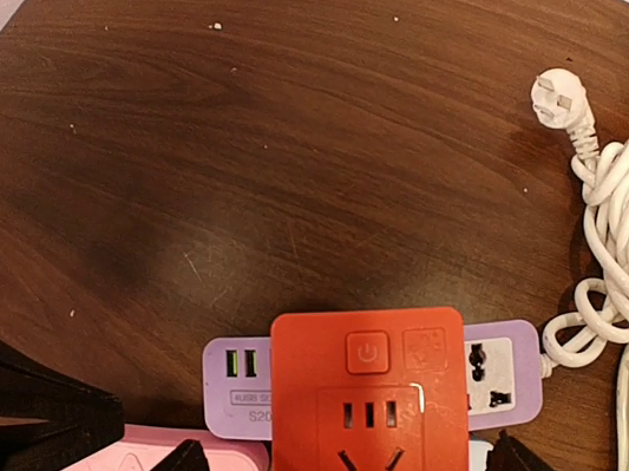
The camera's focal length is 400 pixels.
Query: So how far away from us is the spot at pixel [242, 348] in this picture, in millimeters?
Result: 179 mm
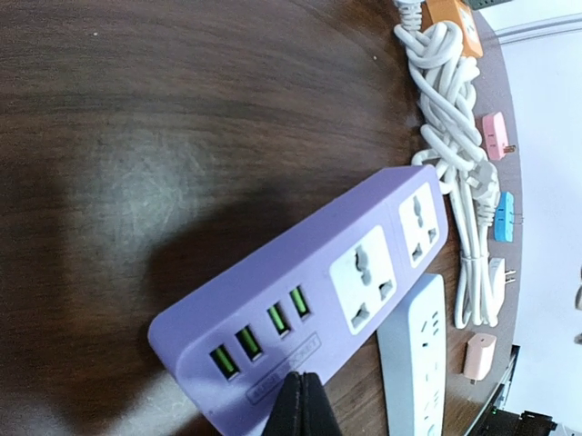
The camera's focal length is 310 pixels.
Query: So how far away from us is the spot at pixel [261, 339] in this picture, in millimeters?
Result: 87 mm
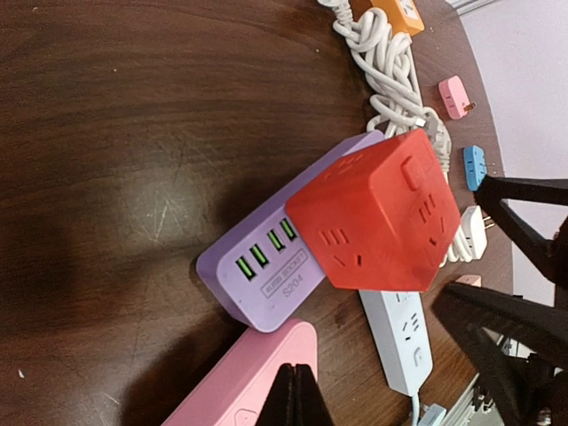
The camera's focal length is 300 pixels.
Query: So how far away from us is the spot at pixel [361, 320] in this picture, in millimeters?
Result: 229 mm
